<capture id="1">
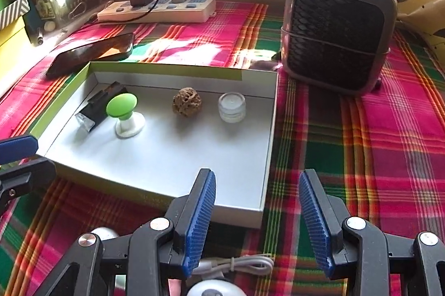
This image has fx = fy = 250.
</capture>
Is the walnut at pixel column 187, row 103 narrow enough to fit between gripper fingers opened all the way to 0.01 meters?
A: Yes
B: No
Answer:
B
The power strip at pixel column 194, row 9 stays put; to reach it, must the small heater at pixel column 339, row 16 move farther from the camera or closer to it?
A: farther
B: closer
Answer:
A
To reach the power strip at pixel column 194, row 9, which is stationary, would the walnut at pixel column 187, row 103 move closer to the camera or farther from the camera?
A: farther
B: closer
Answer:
A
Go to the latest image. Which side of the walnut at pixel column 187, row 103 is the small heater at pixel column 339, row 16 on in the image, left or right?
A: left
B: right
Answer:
B
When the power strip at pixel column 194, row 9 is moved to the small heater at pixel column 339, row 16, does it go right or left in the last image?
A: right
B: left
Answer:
A
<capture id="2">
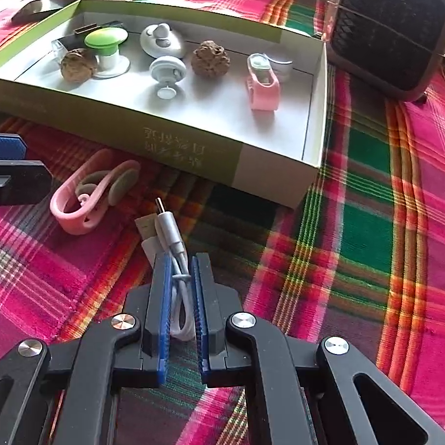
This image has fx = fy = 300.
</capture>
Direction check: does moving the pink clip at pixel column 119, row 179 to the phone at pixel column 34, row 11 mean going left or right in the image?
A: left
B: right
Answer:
A
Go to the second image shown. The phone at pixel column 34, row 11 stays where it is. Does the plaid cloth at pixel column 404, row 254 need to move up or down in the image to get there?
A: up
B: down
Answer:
A
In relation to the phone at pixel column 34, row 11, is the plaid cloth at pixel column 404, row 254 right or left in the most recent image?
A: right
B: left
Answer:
A
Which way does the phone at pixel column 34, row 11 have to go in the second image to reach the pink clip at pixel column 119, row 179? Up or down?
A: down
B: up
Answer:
A
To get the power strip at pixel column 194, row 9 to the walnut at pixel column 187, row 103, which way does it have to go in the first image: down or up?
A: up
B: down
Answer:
B
